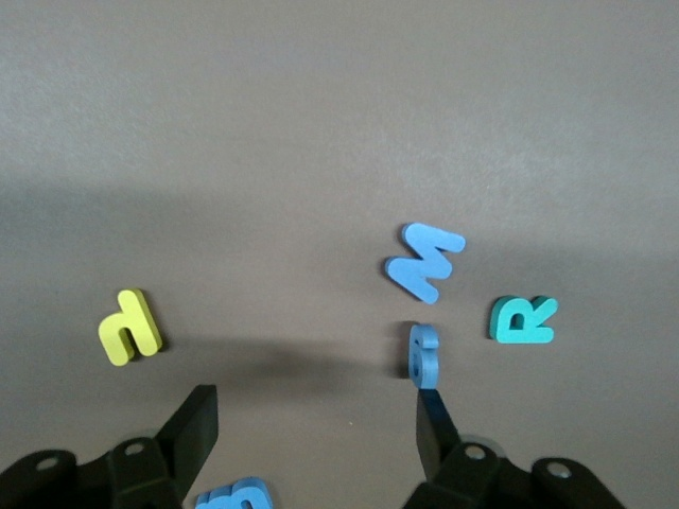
A string stretched from the spot at pixel (552, 204) to the spot at pixel (615, 126) would measure 0.053 m.
From where the picture was taken, the spot at pixel (313, 259) is about 0.207 m away.
The range from the camera to the spot at pixel (411, 31) is 0.196 m.
